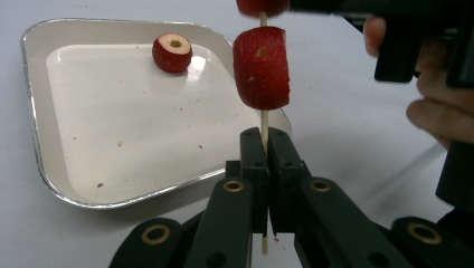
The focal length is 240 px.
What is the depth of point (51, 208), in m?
0.12
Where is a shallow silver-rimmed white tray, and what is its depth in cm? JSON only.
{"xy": [38, 128], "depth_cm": 11.8}
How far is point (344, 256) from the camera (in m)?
0.05
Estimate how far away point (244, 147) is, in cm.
8.8
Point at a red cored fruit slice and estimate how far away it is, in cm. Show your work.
Location: (261, 68)
Opposite edges: (256, 28), (265, 110)
Apparent span = √((265 − 256)² + (110 − 28)²) = 82 px
Actual span ≈ 2.7 cm
Distance = focal length × actual span ÷ apparent span = 240 × 2.7 ÷ 82 = 7.9 cm
